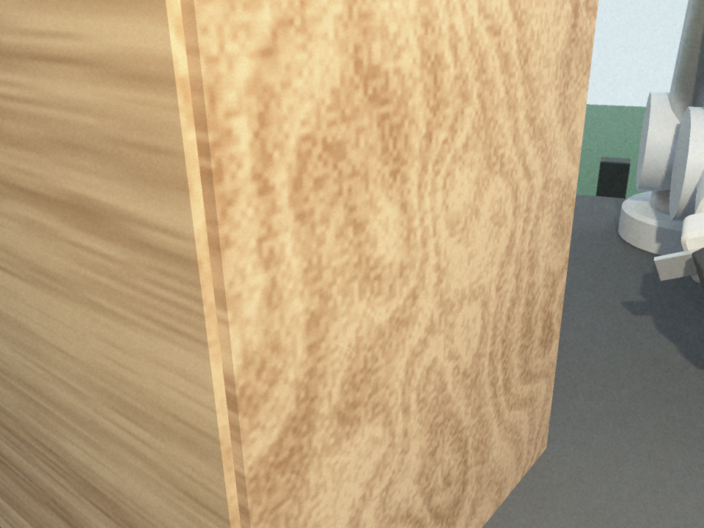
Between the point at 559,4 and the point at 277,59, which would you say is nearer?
the point at 277,59

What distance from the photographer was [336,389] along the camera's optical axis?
20.2 cm

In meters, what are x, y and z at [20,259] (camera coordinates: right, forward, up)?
(-0.107, 0.215, 0.001)

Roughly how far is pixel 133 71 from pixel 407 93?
0.266 ft

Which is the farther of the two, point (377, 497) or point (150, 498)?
point (377, 497)

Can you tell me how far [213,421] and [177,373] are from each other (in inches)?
0.62

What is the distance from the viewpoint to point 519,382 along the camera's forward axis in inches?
12.84

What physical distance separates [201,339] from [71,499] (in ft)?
0.464

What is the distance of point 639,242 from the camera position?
0.650m

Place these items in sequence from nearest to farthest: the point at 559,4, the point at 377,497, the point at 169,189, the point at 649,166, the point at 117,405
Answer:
the point at 169,189
the point at 117,405
the point at 377,497
the point at 559,4
the point at 649,166

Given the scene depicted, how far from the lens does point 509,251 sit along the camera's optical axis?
10.99 inches

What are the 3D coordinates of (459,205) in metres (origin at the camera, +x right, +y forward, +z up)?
(0.038, 0.235, 0.021)

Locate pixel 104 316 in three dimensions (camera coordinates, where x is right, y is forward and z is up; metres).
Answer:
(-0.071, 0.191, -0.015)

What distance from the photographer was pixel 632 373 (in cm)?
45.7

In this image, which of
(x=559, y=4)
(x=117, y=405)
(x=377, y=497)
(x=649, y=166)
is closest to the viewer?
(x=117, y=405)

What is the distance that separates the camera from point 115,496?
23.0 centimetres

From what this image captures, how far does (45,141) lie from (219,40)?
70 mm

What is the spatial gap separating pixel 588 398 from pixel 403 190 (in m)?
0.286

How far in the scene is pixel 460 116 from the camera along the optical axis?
22.2 cm

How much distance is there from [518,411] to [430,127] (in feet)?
0.595

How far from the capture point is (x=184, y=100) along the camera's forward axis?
139 millimetres

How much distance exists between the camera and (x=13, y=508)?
31.5 cm
